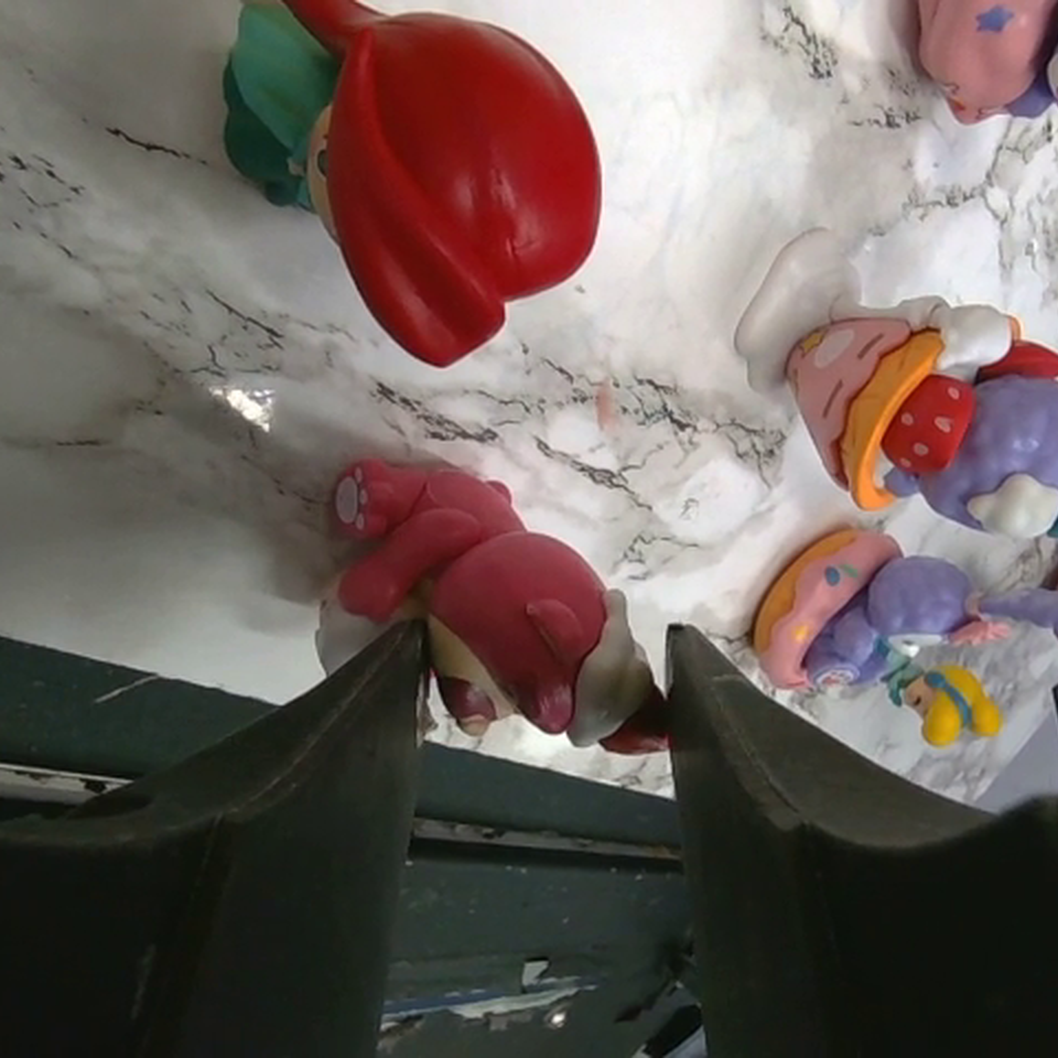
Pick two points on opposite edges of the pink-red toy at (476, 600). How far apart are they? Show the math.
Real size ≈ 7.1 cm
Endpoints: (340, 477), (643, 753)
Size in pixels = sqrt((643 - 340)^2 + (753 - 477)^2) = 410 px
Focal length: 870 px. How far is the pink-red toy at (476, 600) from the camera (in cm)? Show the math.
Depth = focal length * real size / size in pixels = 870 * 7.1 / 410 = 15.1 cm
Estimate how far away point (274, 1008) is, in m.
0.08
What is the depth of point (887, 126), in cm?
19.4
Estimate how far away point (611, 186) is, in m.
0.16
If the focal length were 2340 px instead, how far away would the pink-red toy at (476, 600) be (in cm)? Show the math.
Depth = focal length * real size / size in pixels = 2340 * 7.1 / 410 = 40.5 cm
